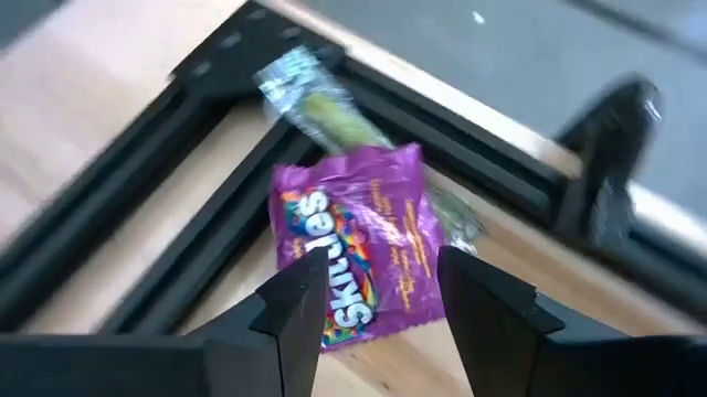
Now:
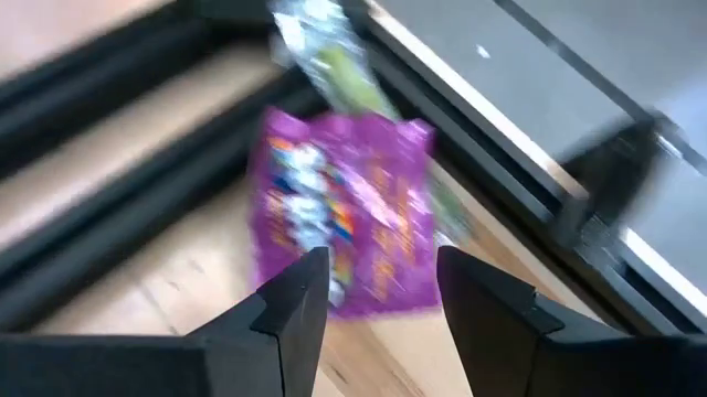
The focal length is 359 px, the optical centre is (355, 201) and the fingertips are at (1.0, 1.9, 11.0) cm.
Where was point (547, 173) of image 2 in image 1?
[541, 161]
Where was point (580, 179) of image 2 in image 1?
[581, 153]
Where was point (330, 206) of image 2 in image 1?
[343, 240]
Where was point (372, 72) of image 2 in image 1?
[357, 107]
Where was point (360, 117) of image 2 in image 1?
[353, 153]
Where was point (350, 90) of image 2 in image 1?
[340, 130]
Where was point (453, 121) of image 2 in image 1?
[443, 134]
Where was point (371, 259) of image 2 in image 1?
[390, 277]
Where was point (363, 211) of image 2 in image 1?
[373, 236]
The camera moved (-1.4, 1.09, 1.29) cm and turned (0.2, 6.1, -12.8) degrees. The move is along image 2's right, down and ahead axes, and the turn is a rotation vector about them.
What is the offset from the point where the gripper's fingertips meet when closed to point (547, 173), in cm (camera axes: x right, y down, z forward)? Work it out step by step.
Same point in image 1: (541, 161)
Lens distortion: small
With the camera's turn undone = (541, 161) rotated by (-0.2, -6.1, 12.8) degrees = (499, 200)
Shift in x = 499 - 547 = -48 px
Pixels from centre = 499 - 355 = 144 px
Depth = (focal length * move right - pixels from centre * move ahead) / shift = (359 * (-1.4) - 144 * 1.29) / (-48) = (-502.6 - 185.76) / (-48) = -688.36 / (-48) = 14.3 cm
Right of the camera = (x - centre x) * depth / focal length = (547 - 355) * 14.3 / 359 = 7.6 cm
Down from the camera = (y - centre y) * depth / focal length = (173 - 201) * 14.3 / 359 = -1.1 cm
From the fingertips = (right, down, depth) - fingertips = (7.6, -1.1, 14.3) - (1.0, 1.9, 11.0) = (6.6, -3.0, 3.3) cm
Between the fingers? no
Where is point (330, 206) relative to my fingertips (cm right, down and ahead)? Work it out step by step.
Same point in image 1: (343, 240)
Lens distortion: small
With the camera's turn undone = (343, 240) rotated by (-0.2, -6.1, 12.8) degrees = (296, 234)
Shift in x = 296 - 330 = -34 px
Pixels from centre = 296 - 355 = -59 px
Depth = (focal length * move right - pixels from centre * move ahead) / shift = (359 * (-1.4) - (-59) * 1.29) / (-34) = (-502.6 - (-76.11)) / (-34) = -426.49 / (-34) = 12.5 cm
Right of the camera = (x - centre x) * depth / focal length = (330 - 355) * 12.5 / 359 = -0.9 cm
Down from the camera = (y - centre y) * depth / focal length = (206 - 201) * 12.5 / 359 = 0.2 cm
From the fingertips = (right, down, depth) - fingertips = (-0.9, 0.2, 12.5) - (1.0, 1.9, 11.0) = (-1.9, -1.7, 1.5) cm
Between the fingers? no
